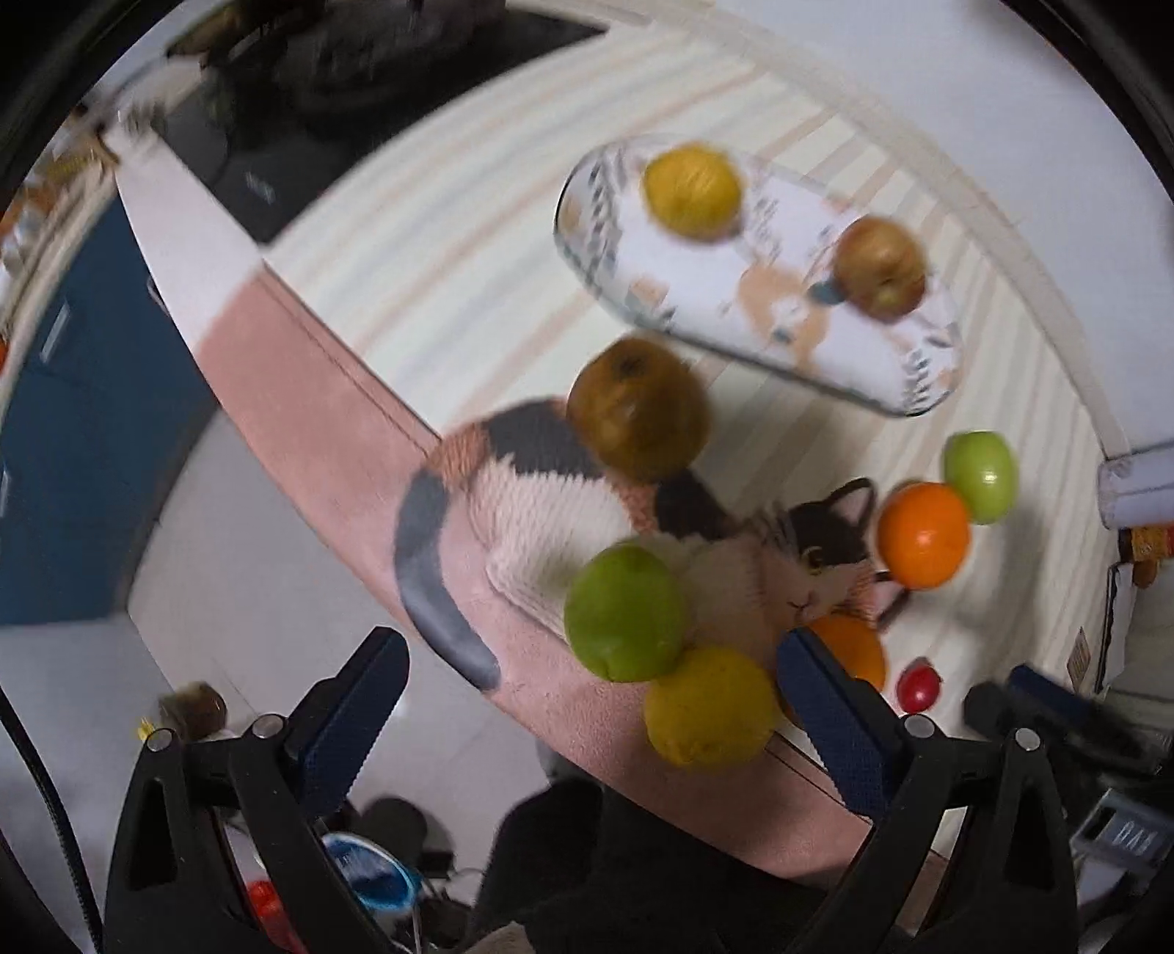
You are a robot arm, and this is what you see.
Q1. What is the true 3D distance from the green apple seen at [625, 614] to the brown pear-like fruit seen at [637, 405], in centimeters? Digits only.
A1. 8.3

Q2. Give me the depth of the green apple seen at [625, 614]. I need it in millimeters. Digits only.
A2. 178

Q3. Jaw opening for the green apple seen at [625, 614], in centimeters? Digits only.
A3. 5.4

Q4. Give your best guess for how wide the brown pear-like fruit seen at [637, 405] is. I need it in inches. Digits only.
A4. 2.4

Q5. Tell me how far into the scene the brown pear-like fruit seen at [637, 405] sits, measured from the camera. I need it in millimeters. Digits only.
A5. 172

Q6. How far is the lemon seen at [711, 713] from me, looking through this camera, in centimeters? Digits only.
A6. 16.4

